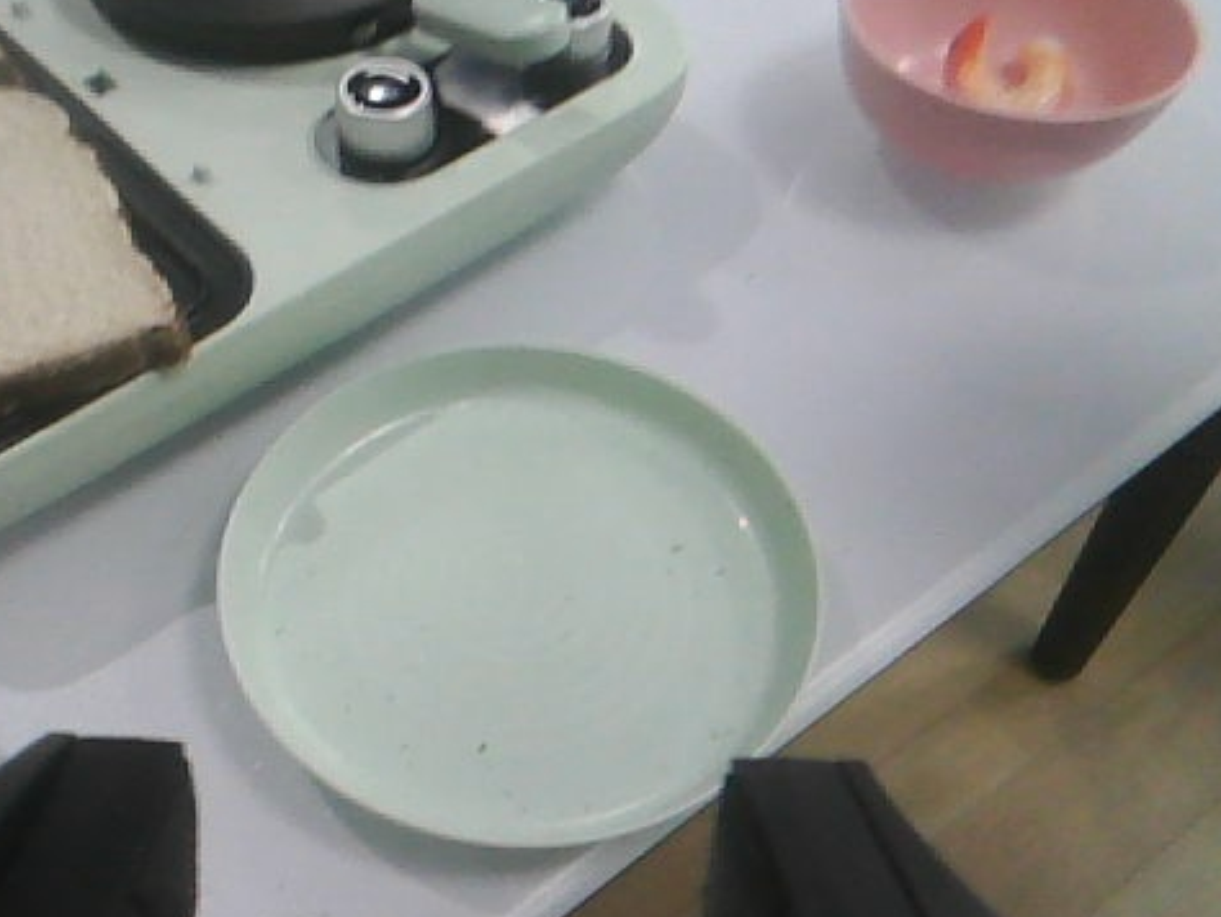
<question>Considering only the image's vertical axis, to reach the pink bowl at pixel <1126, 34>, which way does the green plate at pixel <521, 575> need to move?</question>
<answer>Up.</answer>
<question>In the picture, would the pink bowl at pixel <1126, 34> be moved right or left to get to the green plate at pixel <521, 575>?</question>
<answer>Left.</answer>
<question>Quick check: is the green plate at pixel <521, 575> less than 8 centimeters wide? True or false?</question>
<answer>False.</answer>
